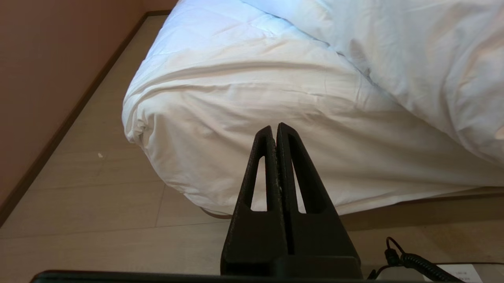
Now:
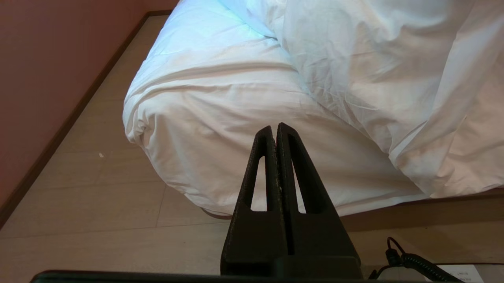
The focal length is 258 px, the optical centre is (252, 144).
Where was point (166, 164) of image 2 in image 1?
[166, 164]
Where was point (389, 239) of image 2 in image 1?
[388, 238]
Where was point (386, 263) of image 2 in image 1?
[386, 263]
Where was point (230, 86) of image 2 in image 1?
[229, 86]
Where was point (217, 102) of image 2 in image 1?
[216, 102]
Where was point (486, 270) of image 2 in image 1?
[485, 269]
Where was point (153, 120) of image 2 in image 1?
[152, 120]
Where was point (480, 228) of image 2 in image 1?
[478, 227]
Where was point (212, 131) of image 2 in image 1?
[211, 131]
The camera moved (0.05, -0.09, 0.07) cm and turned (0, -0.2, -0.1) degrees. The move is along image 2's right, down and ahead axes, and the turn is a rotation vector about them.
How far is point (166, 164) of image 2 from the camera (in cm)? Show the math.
Match in image 1: (166, 164)
Lens distortion: small
Corrected for the turn = (166, 164) rotated by (0, 0.2, 0.1) degrees = (167, 164)
Disparity in x = 167 − 166 = 1 px, too small to triangulate
Depth ≈ 50.6 cm
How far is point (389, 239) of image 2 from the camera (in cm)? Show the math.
Match in image 1: (388, 238)
Lens distortion: small
Corrected for the turn = (388, 238) rotated by (0, 0.2, 0.1) degrees = (389, 238)
Disparity in y = 238 − 239 = -1 px, too small to triangulate
Depth ≈ 78.7 cm
